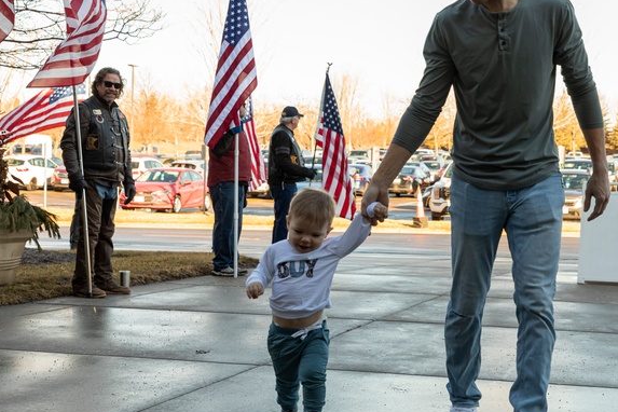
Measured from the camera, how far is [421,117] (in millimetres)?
4515

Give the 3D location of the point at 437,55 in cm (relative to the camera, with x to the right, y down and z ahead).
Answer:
(54, -63, 444)

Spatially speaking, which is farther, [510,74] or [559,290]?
[559,290]

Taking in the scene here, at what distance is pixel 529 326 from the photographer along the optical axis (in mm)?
4275

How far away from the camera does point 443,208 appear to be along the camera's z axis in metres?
30.0

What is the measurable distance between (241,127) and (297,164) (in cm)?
76

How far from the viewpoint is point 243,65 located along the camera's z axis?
11844 mm

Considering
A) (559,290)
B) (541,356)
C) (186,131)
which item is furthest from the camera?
(186,131)

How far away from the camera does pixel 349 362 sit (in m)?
6.37

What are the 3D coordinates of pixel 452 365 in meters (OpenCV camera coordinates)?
(0.61, 0.68, 4.56)

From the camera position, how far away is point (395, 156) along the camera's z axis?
4418 millimetres

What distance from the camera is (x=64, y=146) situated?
935 centimetres

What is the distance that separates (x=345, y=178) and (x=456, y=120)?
11.0 meters

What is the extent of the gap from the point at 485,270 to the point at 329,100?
11.3 metres

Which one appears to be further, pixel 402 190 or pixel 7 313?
pixel 402 190

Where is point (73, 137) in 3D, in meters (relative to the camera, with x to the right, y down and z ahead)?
(-2.06, -0.60, 9.47)

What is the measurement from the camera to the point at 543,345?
4.24 metres

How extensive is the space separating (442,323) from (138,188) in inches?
1101

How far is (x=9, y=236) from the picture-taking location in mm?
9533

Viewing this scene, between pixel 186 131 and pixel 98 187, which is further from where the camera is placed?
pixel 186 131

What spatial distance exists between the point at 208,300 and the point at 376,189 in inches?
203

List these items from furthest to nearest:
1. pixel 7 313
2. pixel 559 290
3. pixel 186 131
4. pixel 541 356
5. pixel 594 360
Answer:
1. pixel 186 131
2. pixel 559 290
3. pixel 7 313
4. pixel 594 360
5. pixel 541 356

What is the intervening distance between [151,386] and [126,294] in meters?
4.19
